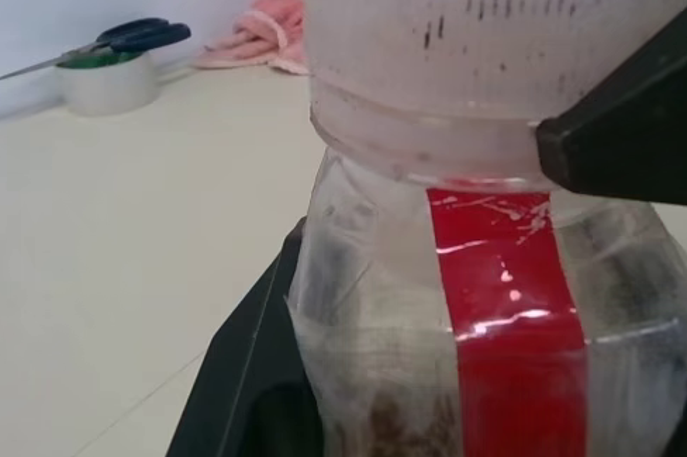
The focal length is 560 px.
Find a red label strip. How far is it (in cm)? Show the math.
Location: (506, 350)
Opposite edges: (458, 353), (583, 338)
Apparent size = sqrt((583 - 458)^2 + (353 - 338)^2) = 126 px
Real size: about 1.3 cm
Distance = focal length * real size / apparent size = 560 * 1.3 / 126 = 5.8 cm
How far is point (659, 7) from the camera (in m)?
0.056
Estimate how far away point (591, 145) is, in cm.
5.4
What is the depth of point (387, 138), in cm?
6.1
